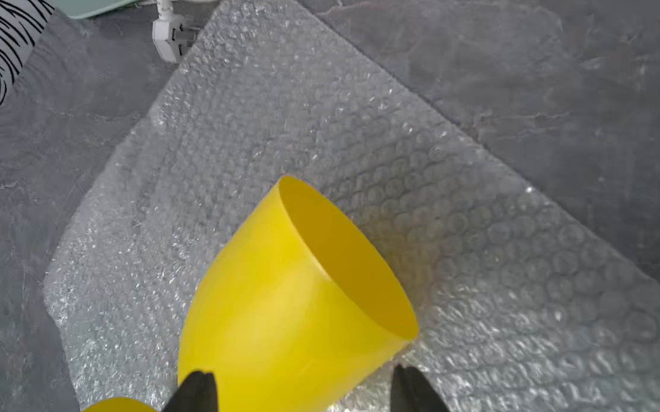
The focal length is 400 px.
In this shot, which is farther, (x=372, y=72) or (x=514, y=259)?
(x=372, y=72)

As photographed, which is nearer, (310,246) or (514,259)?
(310,246)

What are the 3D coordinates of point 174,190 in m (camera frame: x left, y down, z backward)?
(0.119, -0.011, -0.296)

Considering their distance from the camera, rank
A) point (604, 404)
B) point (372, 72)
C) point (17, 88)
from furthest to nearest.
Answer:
point (17, 88)
point (372, 72)
point (604, 404)

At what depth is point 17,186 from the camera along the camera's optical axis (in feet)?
1.366

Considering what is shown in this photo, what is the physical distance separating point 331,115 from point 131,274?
19.2 cm

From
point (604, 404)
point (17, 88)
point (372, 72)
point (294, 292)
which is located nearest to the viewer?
point (294, 292)

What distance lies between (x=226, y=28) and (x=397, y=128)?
0.566ft

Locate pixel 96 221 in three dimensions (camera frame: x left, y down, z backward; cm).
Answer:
(20.2, 1.2, -33.5)

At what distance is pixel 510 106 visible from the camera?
201mm

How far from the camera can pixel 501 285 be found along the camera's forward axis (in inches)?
7.49

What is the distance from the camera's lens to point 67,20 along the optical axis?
1.452 feet

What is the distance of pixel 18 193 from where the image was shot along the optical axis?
411mm

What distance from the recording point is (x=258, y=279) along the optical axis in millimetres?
154

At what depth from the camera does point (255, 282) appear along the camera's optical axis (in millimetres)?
155

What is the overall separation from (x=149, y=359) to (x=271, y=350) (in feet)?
0.552

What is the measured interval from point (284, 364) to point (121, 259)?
21.6 centimetres

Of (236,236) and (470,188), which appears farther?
(470,188)

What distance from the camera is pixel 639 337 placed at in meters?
0.167

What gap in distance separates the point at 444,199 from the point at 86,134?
1.129 ft

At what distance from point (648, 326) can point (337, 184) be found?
147 millimetres

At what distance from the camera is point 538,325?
18.2cm

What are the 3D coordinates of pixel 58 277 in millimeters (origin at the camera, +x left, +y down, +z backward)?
(241, 58, -345)
